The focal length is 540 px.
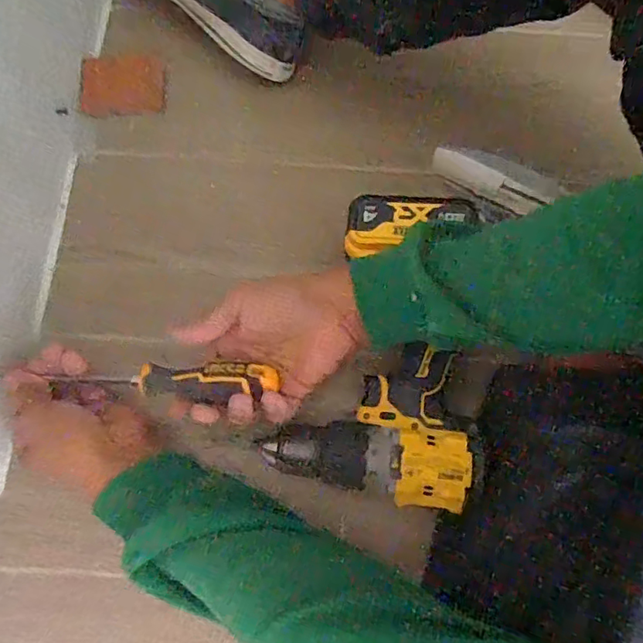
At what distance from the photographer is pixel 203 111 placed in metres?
0.60

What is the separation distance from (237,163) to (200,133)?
2.26 inches

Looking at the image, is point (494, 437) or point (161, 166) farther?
point (161, 166)

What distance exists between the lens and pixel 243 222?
55.8cm

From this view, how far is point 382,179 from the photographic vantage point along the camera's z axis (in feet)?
1.88

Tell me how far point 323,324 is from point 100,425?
0.19 meters

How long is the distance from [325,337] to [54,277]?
0.988 feet

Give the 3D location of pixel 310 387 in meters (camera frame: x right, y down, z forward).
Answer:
(-0.009, 0.052, 0.425)

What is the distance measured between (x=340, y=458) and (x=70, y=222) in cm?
36.5

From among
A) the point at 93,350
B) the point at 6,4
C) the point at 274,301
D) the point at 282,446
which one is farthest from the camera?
the point at 6,4

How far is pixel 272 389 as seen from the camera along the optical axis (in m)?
0.41

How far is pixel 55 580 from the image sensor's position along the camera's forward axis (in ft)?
1.47

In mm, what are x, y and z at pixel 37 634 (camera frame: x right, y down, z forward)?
(-230, 253, 434)

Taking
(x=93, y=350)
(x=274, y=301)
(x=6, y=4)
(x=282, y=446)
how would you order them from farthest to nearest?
(x=6, y=4) → (x=93, y=350) → (x=282, y=446) → (x=274, y=301)

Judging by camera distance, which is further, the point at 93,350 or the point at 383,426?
the point at 93,350

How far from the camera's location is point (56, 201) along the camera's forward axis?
0.55 meters

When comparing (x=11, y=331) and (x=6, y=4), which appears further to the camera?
(x=6, y=4)

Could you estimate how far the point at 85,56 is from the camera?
1.956 ft

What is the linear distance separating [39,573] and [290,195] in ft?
1.37

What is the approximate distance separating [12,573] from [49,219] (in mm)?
328

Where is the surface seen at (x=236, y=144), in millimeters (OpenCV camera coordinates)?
(-93, -192, 583)

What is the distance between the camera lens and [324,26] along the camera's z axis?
0.56 m

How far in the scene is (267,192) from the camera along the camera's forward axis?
57.2 centimetres
